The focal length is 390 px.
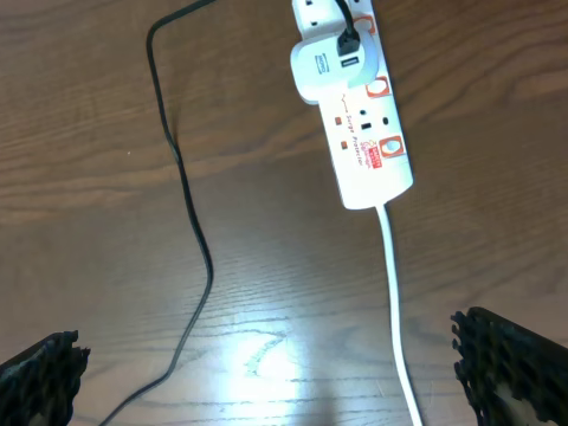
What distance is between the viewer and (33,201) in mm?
407

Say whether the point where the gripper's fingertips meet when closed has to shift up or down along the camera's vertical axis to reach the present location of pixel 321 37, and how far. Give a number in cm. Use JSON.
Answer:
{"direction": "up", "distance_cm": 17.8}

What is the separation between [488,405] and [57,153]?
17.44 inches

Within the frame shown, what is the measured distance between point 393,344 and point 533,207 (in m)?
0.182

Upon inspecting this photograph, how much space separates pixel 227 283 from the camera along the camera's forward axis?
0.398m

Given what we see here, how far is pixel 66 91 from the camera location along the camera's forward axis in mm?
389

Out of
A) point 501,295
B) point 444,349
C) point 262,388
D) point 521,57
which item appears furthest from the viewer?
point 262,388

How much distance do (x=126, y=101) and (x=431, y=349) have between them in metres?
0.396

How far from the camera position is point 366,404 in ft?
1.314

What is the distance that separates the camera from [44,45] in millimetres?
386

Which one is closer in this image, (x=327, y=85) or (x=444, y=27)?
(x=327, y=85)

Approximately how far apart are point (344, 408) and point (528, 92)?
34.9 cm

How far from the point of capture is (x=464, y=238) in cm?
37.4

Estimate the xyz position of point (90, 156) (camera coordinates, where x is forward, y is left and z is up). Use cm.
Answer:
(39.5, 20.8, 6.0)

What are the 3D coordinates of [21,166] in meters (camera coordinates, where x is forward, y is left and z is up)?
(0.403, 0.292, 0.052)

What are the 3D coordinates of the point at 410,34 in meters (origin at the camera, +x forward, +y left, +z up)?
(0.358, -0.114, 0.163)

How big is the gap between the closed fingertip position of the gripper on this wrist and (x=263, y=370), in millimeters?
339

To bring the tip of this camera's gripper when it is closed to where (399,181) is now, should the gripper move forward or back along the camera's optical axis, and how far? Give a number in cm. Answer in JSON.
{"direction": "forward", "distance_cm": 25.5}

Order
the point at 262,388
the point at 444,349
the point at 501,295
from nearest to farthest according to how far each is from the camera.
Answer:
the point at 444,349, the point at 501,295, the point at 262,388

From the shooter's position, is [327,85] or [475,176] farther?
[475,176]

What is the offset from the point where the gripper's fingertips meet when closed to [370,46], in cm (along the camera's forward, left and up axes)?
(21.7, -7.7, 16.7)

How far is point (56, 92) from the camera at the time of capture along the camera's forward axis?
1.281 feet

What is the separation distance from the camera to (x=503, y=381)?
0.231 ft

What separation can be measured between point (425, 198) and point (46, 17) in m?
0.429

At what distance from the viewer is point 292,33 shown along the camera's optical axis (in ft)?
1.198

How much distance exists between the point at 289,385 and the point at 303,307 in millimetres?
87

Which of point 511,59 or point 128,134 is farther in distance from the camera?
point 128,134
